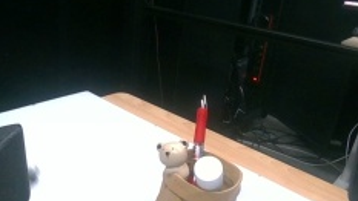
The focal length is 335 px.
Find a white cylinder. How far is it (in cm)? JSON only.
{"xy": [209, 174], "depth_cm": 29.3}
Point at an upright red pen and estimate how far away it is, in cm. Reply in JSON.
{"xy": [200, 128], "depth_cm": 35.9}
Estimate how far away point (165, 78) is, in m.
1.637
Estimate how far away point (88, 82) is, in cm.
154.9
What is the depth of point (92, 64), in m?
1.536
